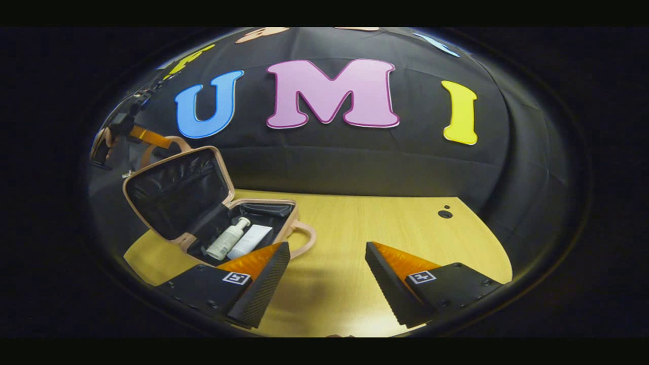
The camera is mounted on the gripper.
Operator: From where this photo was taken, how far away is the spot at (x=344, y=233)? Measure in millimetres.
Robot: 390 millimetres
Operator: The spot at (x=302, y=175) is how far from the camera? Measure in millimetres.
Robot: 531 millimetres
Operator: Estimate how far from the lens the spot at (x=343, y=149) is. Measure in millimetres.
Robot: 450 millimetres
